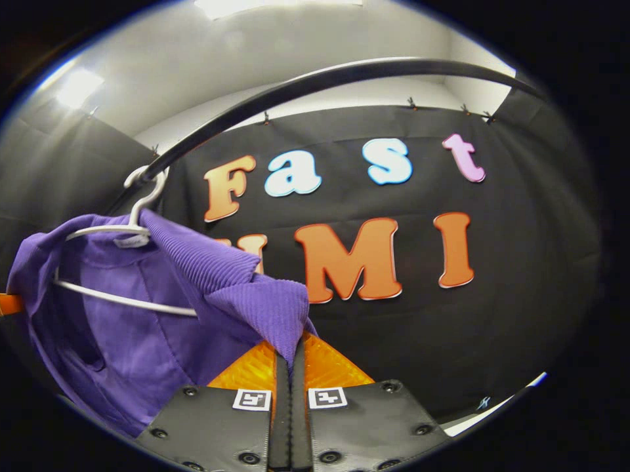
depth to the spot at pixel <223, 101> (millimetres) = 1677
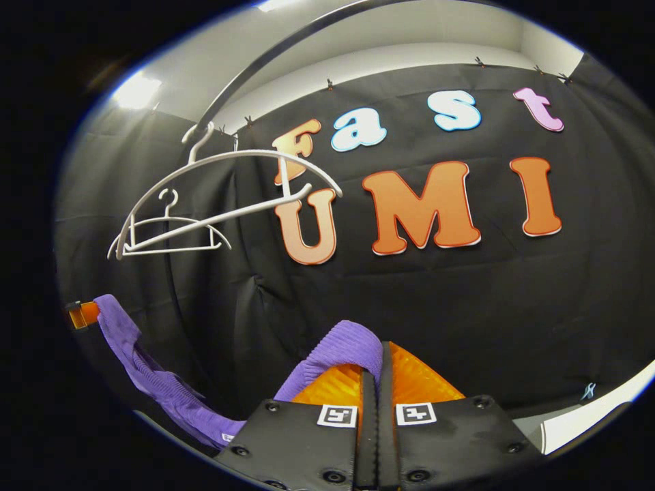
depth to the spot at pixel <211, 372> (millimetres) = 852
